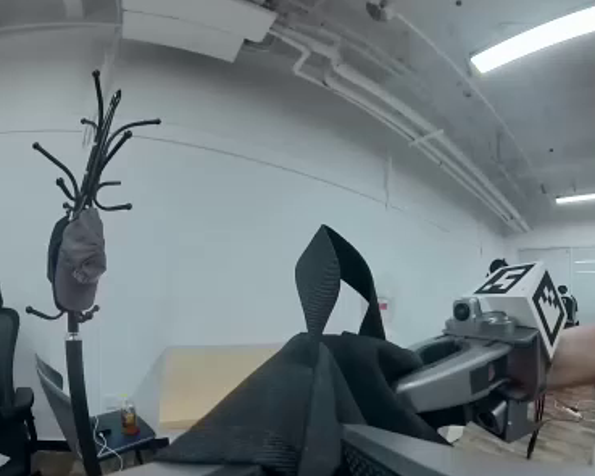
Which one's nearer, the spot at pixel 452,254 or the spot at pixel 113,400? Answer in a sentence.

In the depth comparison of the spot at pixel 452,254 and the spot at pixel 113,400, the closer one is the spot at pixel 113,400.

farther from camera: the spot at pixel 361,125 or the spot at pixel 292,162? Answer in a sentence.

Of the spot at pixel 361,125 and the spot at pixel 292,162, the one sitting further away is the spot at pixel 361,125.

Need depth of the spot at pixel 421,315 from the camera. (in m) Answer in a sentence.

Looking through the camera, the spot at pixel 421,315 is about 2.57 m away.

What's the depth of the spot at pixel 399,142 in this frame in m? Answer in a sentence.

The camera sees the spot at pixel 399,142 at a depth of 2.83 m.

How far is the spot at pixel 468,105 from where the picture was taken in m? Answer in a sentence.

The depth at the spot at pixel 468,105 is 2.77 m.

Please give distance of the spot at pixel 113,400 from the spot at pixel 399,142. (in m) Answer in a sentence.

The segment joining the spot at pixel 113,400 and the spot at pixel 399,142 has a length of 3.67 m.

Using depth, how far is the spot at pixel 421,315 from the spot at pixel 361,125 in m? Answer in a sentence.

The vector from the spot at pixel 421,315 to the spot at pixel 361,125 has a length of 2.26 m.

